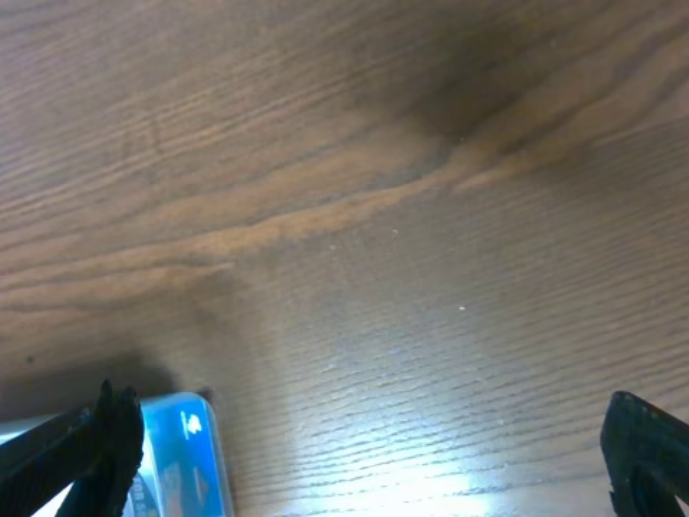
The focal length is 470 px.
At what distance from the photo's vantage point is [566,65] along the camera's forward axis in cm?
23.9

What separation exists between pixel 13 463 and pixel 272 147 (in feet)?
0.774

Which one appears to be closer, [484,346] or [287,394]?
[484,346]

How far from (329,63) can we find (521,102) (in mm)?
112

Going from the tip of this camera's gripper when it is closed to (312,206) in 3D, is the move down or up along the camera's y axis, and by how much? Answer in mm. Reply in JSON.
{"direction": "up", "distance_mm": 65}

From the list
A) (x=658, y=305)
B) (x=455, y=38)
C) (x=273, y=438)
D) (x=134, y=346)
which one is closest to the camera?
(x=658, y=305)

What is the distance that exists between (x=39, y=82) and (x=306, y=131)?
0.197 meters

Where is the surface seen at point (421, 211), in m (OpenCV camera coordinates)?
(0.043, -0.026, 0.257)

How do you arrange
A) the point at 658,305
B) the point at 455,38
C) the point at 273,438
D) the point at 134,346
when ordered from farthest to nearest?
the point at 134,346
the point at 273,438
the point at 455,38
the point at 658,305

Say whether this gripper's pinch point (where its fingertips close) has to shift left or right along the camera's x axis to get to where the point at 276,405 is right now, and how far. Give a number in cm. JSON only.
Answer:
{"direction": "left", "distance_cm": 4.5}

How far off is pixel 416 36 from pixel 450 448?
9.06 inches

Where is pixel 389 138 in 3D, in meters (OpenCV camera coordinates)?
(0.026, -0.068, 0.263)

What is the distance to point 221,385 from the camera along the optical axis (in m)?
0.287

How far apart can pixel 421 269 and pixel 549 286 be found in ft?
0.223

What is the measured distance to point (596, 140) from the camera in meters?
0.234

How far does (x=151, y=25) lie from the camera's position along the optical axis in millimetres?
305

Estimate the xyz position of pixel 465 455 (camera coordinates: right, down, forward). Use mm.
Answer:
(66, 107, 248)

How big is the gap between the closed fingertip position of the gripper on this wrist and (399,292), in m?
0.168

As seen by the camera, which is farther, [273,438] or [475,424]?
[273,438]

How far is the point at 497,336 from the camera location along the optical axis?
24.5 centimetres

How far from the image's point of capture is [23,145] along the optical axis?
12.96 inches

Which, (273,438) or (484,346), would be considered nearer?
(484,346)

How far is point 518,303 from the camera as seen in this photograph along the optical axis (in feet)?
0.796

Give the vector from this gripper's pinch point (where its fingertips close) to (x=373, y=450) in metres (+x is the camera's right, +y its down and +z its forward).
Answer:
(0.011, 0.073, 0.167)

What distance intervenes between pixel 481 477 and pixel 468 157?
0.569 feet

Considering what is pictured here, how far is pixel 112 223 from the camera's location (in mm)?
309

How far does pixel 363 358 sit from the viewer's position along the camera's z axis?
0.264 meters
